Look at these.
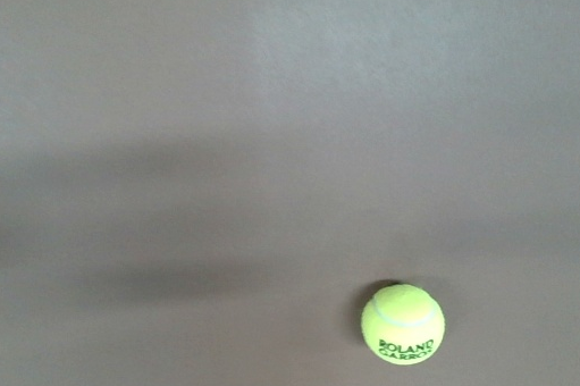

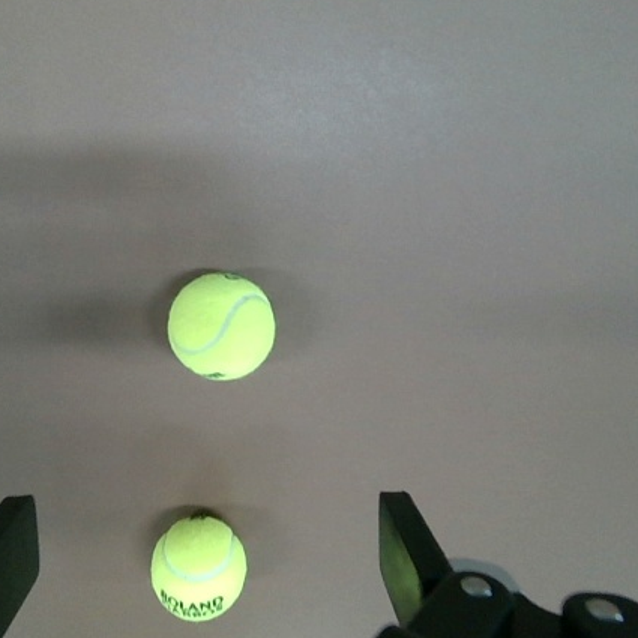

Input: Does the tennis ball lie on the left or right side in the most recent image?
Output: left
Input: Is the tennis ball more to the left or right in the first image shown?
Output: right
